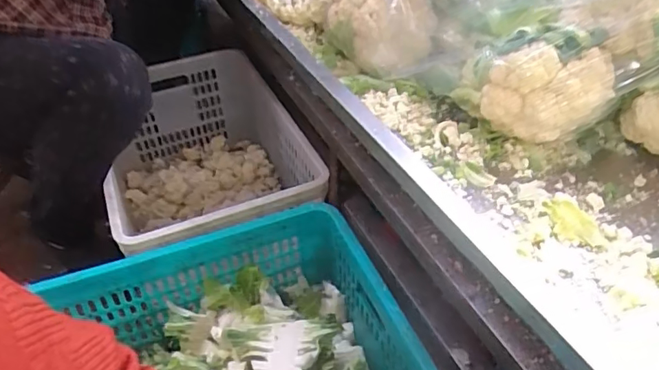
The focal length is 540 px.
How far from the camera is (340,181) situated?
87.0 centimetres

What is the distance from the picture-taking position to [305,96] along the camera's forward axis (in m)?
0.866

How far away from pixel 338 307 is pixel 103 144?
43.4cm

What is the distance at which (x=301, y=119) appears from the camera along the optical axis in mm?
932

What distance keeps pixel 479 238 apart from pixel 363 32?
1.403 feet

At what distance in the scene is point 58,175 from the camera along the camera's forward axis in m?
0.845

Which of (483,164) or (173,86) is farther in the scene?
(173,86)

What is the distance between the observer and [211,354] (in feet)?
2.546

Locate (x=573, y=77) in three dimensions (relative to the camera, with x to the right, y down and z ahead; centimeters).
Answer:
(29.8, -13.2, 65.4)

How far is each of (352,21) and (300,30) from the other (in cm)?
11.6

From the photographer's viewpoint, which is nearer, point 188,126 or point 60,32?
point 60,32

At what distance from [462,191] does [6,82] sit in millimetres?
645

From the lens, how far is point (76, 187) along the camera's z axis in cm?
85.5

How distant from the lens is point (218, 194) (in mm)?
1092

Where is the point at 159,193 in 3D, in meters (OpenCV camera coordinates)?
(-0.354, 0.018, 1.113)

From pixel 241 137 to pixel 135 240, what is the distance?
21.64 inches

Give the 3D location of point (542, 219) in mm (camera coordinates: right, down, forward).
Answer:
(253, 40, 635)

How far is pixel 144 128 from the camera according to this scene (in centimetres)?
122.0

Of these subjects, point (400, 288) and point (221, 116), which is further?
point (221, 116)

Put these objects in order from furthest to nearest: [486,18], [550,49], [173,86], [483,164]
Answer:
1. [173,86]
2. [486,18]
3. [483,164]
4. [550,49]

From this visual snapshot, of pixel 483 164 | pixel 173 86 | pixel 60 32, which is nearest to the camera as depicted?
pixel 483 164

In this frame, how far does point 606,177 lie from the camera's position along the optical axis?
0.724 meters

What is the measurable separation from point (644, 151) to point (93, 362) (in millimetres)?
762
